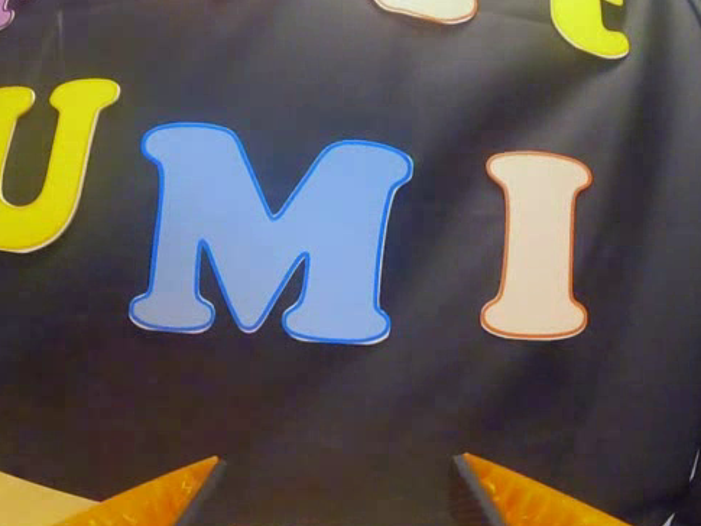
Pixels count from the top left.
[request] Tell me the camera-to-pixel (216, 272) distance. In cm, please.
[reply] roughly 60.3 cm
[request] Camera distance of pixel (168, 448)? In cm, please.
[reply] roughly 59.4 cm
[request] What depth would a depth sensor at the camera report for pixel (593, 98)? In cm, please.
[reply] roughly 69.0 cm
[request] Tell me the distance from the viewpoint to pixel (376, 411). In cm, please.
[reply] roughly 61.7 cm
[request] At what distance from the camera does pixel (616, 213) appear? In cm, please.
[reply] roughly 65.2 cm
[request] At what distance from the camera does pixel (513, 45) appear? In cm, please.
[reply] roughly 69.6 cm
